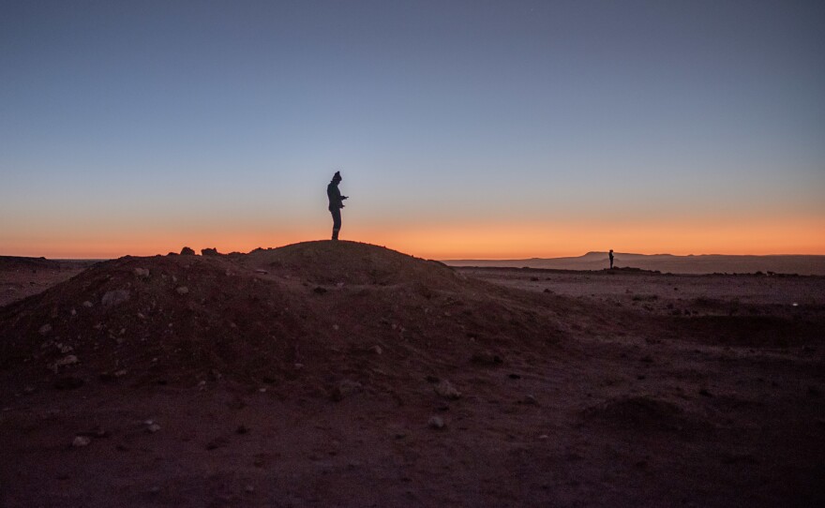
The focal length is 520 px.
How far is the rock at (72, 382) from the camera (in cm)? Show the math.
Opposite edges: (55, 384), (85, 381)
Real span ≈ 36.3 cm
Span in pixels = √((85 − 55)² + (384 − 381)²) = 30 px
Depth = focal length × real span ÷ span in pixels = 520 × 36.3 ÷ 30 = 629.2 cm
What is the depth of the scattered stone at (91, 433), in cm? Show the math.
Opposite edges: (77, 434), (109, 430)
Real span ≈ 30.4 cm
Span in pixels = √((109 − 77)² + (434 − 430)²) = 32 px
Depth = focal length × real span ÷ span in pixels = 520 × 30.4 ÷ 32 = 494.0 cm
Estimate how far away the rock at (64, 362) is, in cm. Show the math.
Opposite edges: (53, 366), (78, 358)
Real span ≈ 33.0 cm
Span in pixels = √((78 − 53)² + (366 − 358)²) = 26 px
Depth = focal length × real span ÷ span in pixels = 520 × 33.0 ÷ 26 = 660.0 cm
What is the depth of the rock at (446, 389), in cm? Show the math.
Opposite edges: (438, 382), (456, 399)
Real span ≈ 31.6 cm
Span in pixels = √((456 − 438)² + (399 − 382)²) = 25 px
Depth = focal length × real span ÷ span in pixels = 520 × 31.6 ÷ 25 = 657.3 cm
